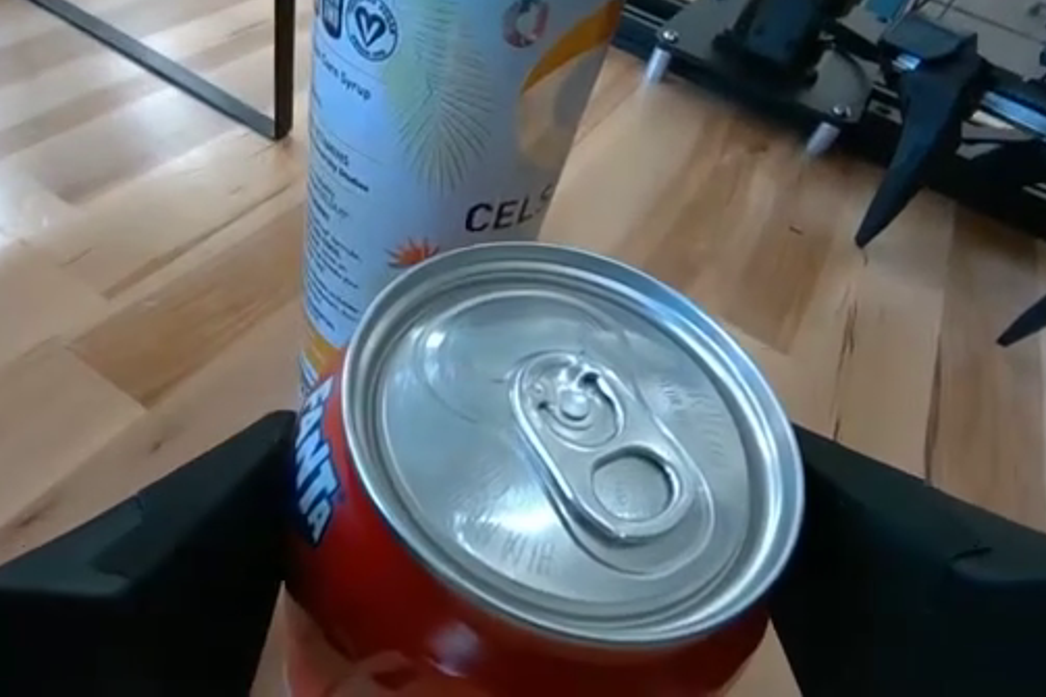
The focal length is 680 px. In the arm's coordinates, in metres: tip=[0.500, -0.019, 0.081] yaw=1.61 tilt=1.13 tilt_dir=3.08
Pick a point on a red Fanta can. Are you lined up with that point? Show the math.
Red Fanta can: pixel (545, 471)
Going straight down, the gripper lands at: (508, 445)
Error right in the picture ~ -0.003 m
Error up in the picture ~ -0.021 m
Picture right, in the arm's axes = (cos(yaw), sin(yaw)) = (cos(1.61), sin(1.61)) = (-0.039, 0.999)
Picture up, in the arm's axes = (-sin(yaw), cos(yaw)) = (-0.999, -0.039)
Move = error right * picture right + error up * picture up = -0.003 * (-0.039, 0.999) + (-0.021) * (-0.999, -0.039) = (0.021, -0.002) m
Goal = tip + move = (0.500, -0.019) + (0.021, -0.002) = (0.521, -0.021) m
Distance to move = sqrt(0.021**2 + (-0.002)**2) = 0.021 m
Lined up (within 0.02 m)? 0.021 >= 0.02, so no
